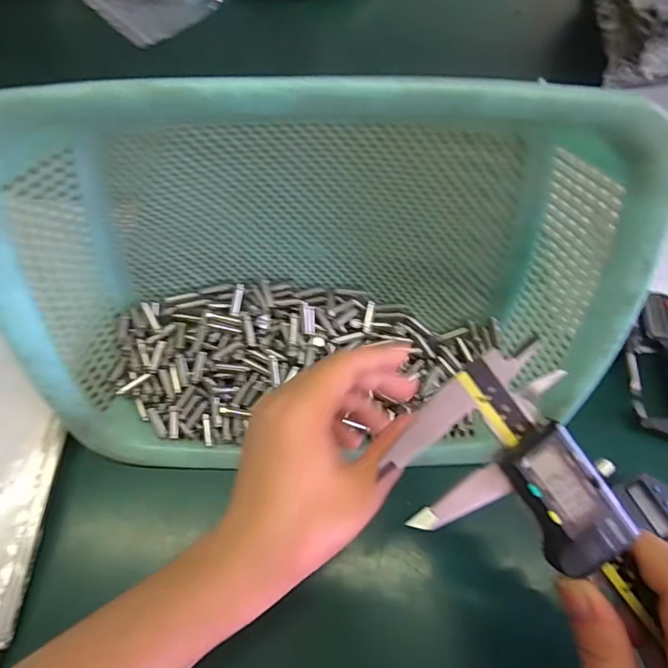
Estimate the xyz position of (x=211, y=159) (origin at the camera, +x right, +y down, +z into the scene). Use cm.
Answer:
(-6.6, -9.3, 25.1)

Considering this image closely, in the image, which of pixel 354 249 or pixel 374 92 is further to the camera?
pixel 354 249

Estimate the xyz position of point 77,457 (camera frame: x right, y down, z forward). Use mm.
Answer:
(-168, 81, 302)

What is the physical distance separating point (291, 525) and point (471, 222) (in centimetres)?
18.7

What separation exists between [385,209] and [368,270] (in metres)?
0.044

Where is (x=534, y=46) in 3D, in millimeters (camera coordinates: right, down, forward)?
(259, -371, 619)

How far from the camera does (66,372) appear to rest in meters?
0.257

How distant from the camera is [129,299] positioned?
0.301 meters

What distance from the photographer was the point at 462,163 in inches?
9.90

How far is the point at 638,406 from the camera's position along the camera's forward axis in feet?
1.081

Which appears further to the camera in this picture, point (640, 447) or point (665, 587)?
point (640, 447)

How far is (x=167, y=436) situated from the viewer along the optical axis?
30.2 cm

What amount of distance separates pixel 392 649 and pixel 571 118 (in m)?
0.347

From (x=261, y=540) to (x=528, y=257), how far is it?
0.708ft

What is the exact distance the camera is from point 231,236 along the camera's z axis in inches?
11.33

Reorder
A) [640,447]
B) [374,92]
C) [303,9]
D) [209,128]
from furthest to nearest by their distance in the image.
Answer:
[303,9], [640,447], [209,128], [374,92]

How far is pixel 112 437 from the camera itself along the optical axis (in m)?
0.297

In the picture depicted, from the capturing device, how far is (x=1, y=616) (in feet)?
0.816

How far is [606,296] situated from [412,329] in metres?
0.117

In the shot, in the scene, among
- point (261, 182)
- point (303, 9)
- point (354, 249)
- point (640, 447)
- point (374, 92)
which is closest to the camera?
point (374, 92)

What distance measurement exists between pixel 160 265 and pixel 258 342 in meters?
0.078

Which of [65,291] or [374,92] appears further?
[65,291]

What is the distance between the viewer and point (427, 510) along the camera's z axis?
0.632 ft
